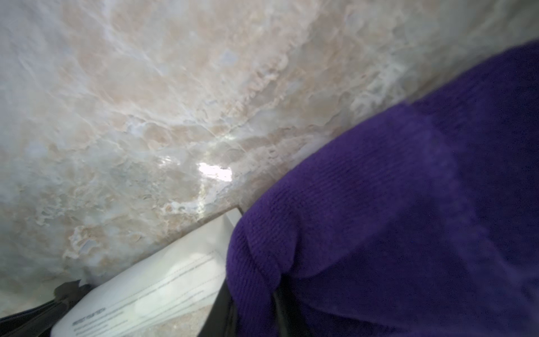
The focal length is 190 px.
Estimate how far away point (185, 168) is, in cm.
9.2
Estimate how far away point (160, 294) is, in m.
0.11
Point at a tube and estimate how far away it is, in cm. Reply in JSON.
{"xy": [151, 292], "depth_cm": 10.9}
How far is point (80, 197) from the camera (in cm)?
10.7
